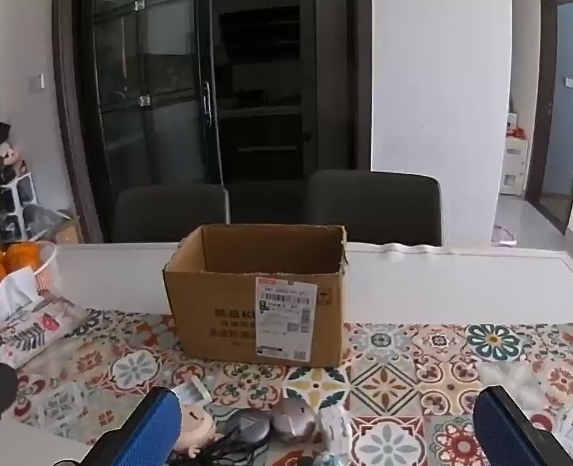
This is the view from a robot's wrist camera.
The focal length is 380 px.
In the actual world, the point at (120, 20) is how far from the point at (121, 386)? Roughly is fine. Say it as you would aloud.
one hundred eighty-four centimetres

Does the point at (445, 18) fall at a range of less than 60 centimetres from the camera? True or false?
false

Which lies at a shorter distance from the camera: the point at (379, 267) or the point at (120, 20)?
the point at (379, 267)

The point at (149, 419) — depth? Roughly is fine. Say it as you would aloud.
nine centimetres

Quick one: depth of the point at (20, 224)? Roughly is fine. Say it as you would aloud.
one hundred eighty-one centimetres

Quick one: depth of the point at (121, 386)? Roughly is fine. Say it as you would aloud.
forty-nine centimetres

